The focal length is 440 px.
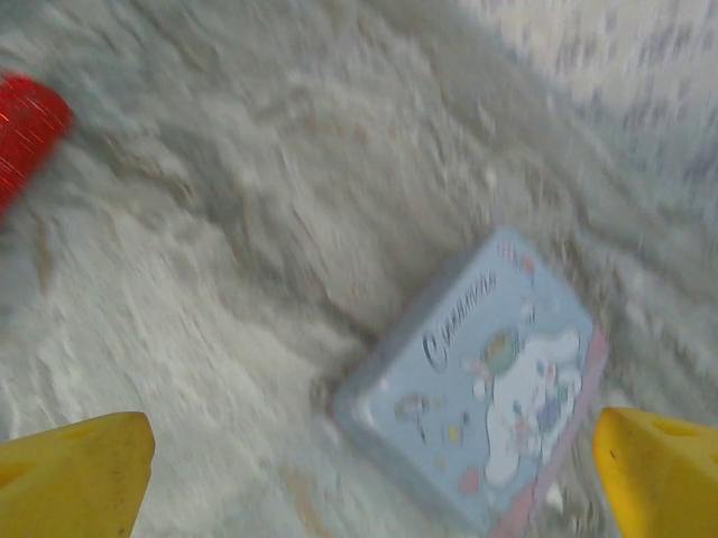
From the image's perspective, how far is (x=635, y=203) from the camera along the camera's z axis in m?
0.524

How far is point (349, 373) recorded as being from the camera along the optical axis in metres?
0.316

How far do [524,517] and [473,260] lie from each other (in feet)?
0.520

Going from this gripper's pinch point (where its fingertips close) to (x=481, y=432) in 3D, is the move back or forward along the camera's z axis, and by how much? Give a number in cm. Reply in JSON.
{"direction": "forward", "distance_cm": 16.9}

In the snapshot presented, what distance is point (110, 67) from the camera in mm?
311

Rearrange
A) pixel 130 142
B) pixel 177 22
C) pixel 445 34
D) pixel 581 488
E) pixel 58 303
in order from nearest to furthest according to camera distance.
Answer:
pixel 58 303 → pixel 130 142 → pixel 177 22 → pixel 581 488 → pixel 445 34

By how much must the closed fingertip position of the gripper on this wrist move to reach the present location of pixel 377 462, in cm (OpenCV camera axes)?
(0.8, 9.8, 21.1)

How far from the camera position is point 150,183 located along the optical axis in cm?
29.9

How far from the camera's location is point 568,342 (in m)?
0.311

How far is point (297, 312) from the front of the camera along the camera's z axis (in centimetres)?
31.5

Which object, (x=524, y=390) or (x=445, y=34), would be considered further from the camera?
(x=445, y=34)

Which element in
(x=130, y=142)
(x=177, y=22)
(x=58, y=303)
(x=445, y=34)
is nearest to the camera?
(x=58, y=303)

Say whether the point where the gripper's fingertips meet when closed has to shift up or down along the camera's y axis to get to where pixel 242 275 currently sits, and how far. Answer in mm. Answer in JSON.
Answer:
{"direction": "up", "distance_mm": 31}

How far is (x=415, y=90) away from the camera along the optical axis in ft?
1.408

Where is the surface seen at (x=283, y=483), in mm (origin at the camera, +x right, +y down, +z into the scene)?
(-52, 136, 278)

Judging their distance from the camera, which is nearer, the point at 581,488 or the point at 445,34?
the point at 581,488

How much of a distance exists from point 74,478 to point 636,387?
1.609 ft

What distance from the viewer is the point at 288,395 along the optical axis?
11.63 inches

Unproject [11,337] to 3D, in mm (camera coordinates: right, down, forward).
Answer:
(-197, 38, 243)

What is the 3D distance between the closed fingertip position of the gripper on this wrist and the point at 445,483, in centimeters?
18.0

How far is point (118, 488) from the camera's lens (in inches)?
3.23

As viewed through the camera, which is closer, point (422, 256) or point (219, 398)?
point (219, 398)

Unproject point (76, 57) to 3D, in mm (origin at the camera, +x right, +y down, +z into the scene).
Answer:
(-200, -148, 303)

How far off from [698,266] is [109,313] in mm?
633

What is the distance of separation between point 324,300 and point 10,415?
0.633 feet

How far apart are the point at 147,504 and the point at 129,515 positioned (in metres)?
0.196

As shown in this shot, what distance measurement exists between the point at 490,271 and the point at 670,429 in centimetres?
22.4
